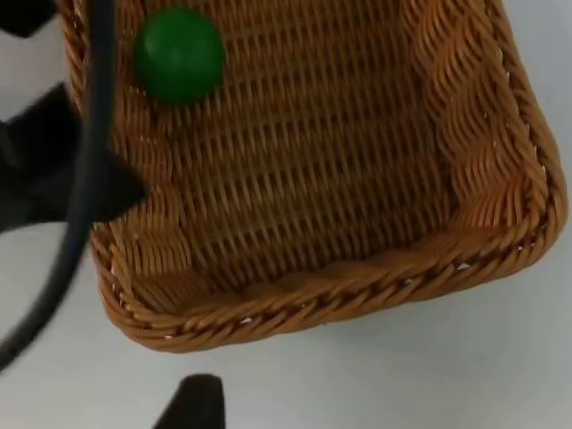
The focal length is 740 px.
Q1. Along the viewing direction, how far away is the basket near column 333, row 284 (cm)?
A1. The basket near column 333, row 284 sits about 29.2 cm away.

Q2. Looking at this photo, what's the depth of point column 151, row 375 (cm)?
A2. It's about 34.7 cm away.

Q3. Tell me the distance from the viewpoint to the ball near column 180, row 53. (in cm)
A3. The depth is 34.1 cm.

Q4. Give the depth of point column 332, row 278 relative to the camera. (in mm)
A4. That's 308 mm.

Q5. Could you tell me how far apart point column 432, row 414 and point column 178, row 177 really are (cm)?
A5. Roughly 16.2 cm.

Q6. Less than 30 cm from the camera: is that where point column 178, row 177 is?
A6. No.

